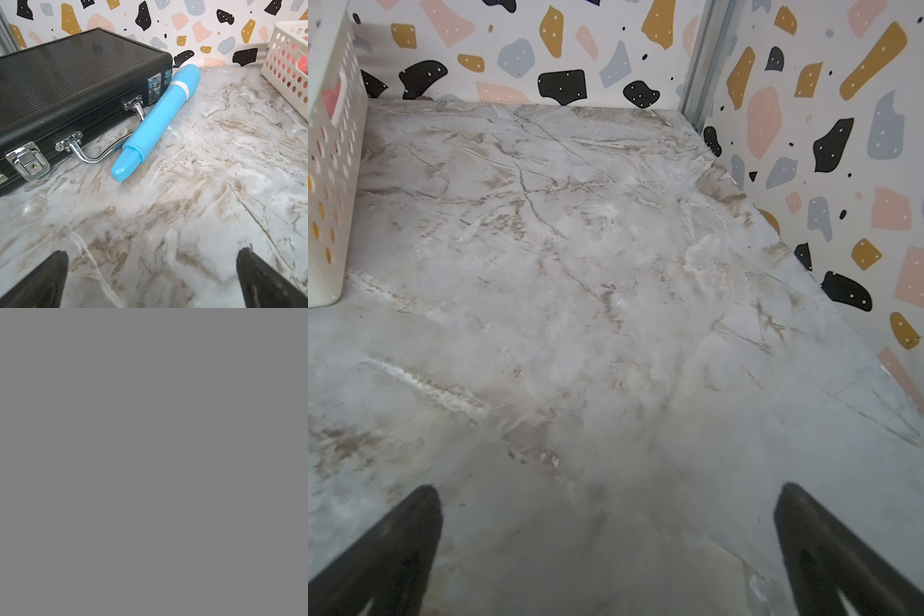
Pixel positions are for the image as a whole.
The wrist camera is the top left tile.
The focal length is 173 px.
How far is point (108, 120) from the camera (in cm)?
23.8
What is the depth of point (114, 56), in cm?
26.6
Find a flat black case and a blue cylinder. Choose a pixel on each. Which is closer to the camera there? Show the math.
Flat black case: pixel (42, 101), depth: about 19.5 cm
Blue cylinder: pixel (156, 120), depth: about 22.6 cm
Comparison: 19.5 < 22.6
Closer: flat black case
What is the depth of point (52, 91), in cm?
20.7
